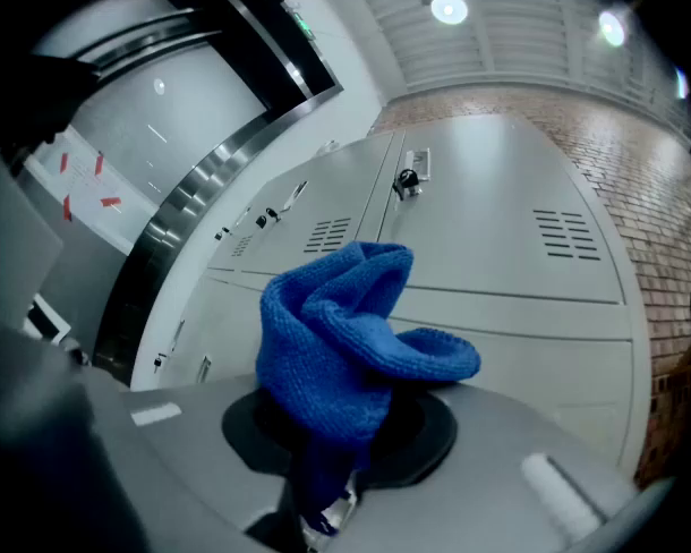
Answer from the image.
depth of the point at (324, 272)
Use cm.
8.0 centimeters

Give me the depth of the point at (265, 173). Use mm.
728 millimeters

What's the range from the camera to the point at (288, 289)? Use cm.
7.4 centimeters

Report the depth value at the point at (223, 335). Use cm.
25.4 centimeters

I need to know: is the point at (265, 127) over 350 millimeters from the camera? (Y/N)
Y

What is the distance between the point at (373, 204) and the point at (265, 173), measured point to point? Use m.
0.772 meters

